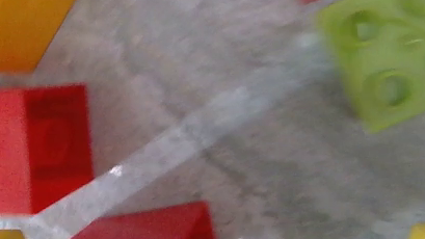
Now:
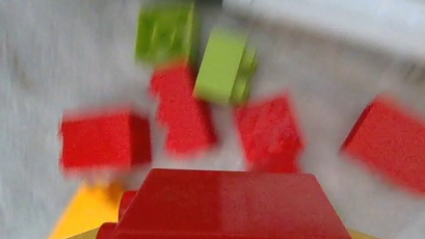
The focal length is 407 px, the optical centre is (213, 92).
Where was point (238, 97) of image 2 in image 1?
out of view
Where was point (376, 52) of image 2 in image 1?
out of view
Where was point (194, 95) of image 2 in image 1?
out of view
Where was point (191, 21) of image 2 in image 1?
out of view
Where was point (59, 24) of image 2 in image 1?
out of view
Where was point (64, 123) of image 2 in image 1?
out of view
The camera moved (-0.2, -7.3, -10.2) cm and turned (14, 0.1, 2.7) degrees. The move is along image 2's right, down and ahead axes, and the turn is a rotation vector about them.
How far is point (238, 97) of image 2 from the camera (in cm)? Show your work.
Match in image 1: out of view, so can't triangulate
Depth ≈ 20.6 cm
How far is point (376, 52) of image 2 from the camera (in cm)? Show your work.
Match in image 1: out of view, so can't triangulate
Depth ≈ 22.2 cm
